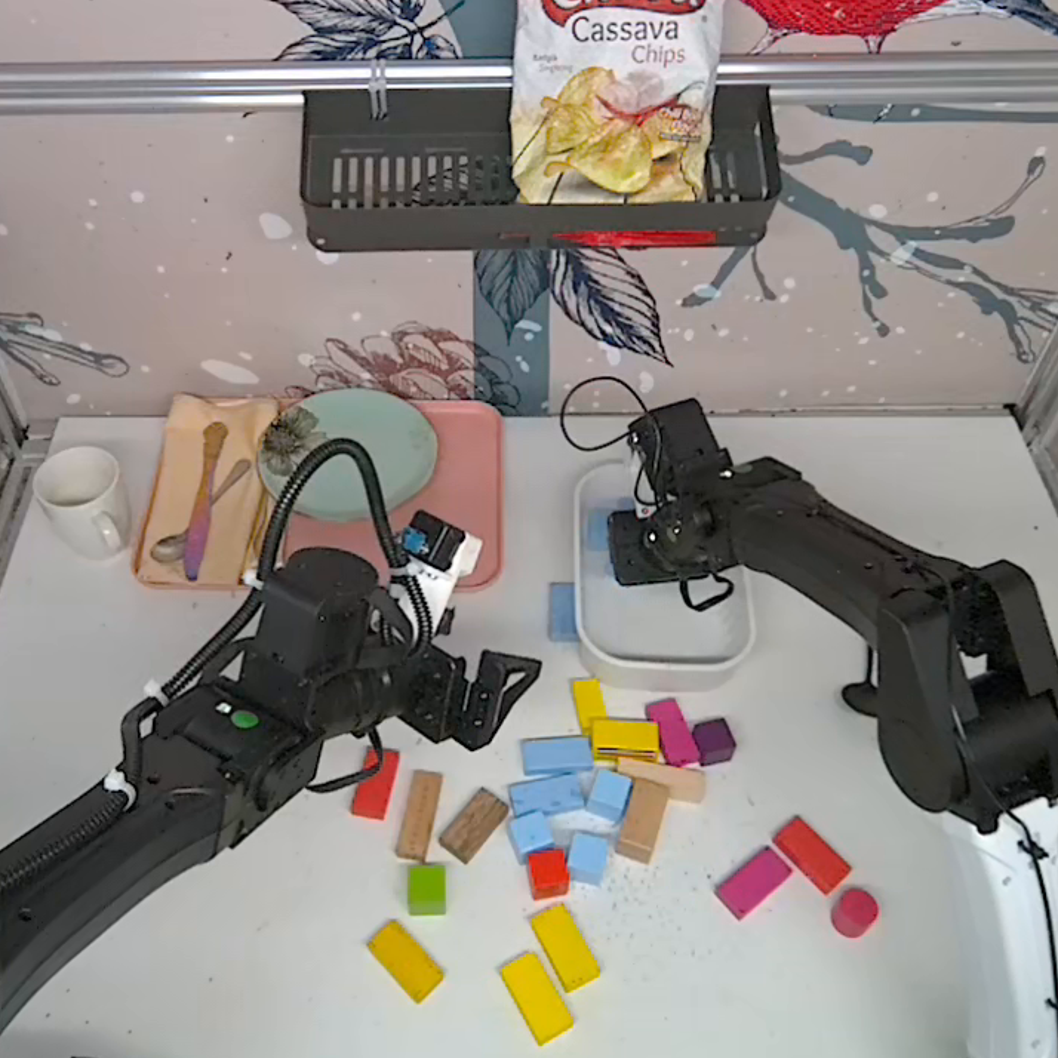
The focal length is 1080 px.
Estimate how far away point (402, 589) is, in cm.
70.0
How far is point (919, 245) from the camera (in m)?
1.104
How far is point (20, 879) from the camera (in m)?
0.471
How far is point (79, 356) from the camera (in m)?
1.196
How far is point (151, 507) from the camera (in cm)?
113.2
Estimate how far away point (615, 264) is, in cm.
113.2
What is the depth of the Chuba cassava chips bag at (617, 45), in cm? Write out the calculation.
Edge pixels: (508, 45), (726, 45)
Physical size ~ 17.4 cm
Size in the image = 726 - 508 = 218 px
Depth = focal length * physical size / size in the image = 1080 * 17.4 / 218 = 86.2 cm
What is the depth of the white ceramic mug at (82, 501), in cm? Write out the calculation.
Edge pixels: (72, 444), (91, 558)
Physical size ~ 11.7 cm
Size in the image = sqrt((91 - 72)**2 + (558 - 444)**2) = 116 px
Depth = focal length * physical size / size in the image = 1080 * 11.7 / 116 = 108.9 cm
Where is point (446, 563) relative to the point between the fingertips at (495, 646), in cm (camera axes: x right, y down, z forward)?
-3.5, -6.7, -9.4
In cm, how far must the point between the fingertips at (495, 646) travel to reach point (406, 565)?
15.1
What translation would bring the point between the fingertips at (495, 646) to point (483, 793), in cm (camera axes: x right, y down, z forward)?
-0.7, 14.1, 11.4
